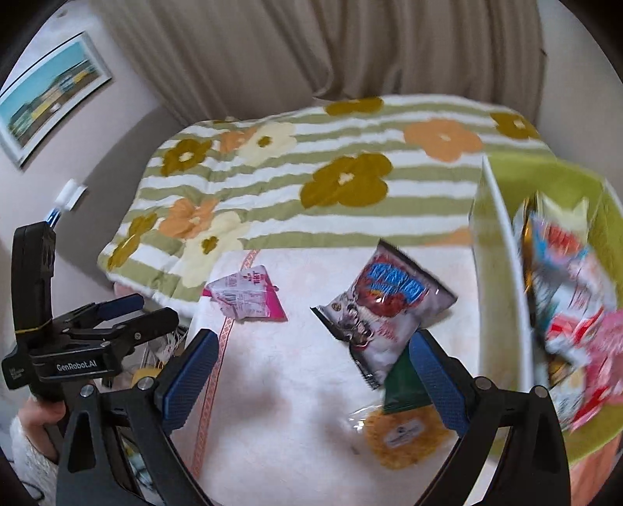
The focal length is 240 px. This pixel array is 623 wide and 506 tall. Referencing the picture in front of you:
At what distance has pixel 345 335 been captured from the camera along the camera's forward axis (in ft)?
0.740

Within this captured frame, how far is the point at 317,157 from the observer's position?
0.760 metres

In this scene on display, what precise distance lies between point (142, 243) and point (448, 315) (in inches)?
34.08

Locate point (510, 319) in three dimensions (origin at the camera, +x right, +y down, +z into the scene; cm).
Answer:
(15.1, 4.1, 13.1)

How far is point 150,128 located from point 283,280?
1376 mm

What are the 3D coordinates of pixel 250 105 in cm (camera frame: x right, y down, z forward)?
(-36.8, -96.9, 117.8)

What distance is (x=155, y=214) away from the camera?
0.769 meters

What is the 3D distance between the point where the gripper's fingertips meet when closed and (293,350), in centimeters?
16.2

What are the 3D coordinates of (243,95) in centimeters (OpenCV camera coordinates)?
(-40.8, -101.3, 111.6)

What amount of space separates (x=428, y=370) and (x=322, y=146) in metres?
0.844

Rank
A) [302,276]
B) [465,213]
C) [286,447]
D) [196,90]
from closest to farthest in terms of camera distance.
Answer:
[286,447] → [302,276] → [465,213] → [196,90]

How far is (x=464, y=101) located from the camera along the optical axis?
0.692 meters

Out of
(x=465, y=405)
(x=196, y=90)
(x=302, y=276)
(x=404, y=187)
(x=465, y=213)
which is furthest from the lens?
(x=196, y=90)

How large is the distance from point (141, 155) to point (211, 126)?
0.430 m

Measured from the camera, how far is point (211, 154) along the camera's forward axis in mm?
966

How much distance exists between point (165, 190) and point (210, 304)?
797 millimetres

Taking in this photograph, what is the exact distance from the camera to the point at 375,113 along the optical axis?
80.6 cm

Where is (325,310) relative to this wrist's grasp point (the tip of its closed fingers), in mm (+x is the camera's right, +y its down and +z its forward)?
(14, 11, 119)

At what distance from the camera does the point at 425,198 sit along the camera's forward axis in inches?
21.89

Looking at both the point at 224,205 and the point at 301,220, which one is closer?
the point at 301,220

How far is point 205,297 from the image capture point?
1.146 ft

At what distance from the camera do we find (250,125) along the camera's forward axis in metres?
1.089

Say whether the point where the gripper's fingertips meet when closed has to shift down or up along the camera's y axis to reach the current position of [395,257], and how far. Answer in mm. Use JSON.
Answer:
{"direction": "up", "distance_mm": 45}

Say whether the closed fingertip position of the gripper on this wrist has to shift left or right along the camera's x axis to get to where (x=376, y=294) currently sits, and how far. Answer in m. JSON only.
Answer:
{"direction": "right", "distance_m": 0.060}

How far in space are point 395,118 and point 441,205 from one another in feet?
1.551

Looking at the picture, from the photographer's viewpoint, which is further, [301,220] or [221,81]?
[221,81]

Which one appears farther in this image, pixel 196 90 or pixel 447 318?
pixel 196 90
